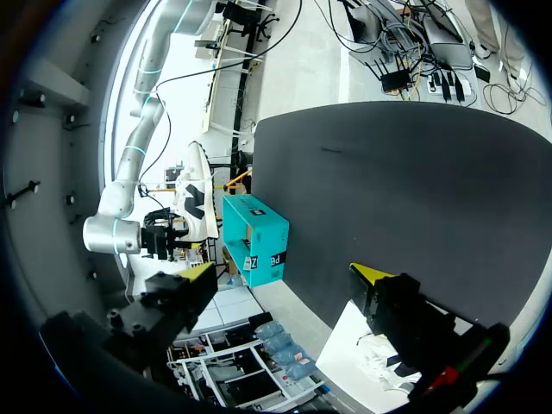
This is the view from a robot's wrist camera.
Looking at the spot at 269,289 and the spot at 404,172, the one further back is the spot at 269,289.
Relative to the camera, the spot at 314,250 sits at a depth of 1.9 feet.
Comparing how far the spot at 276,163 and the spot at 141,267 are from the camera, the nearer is the spot at 276,163.
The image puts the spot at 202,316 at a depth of 8.1 feet.
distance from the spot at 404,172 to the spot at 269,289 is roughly 9.0 feet
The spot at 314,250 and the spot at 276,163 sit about 1.3 feet from each other.
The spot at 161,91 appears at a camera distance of 7.2 feet.
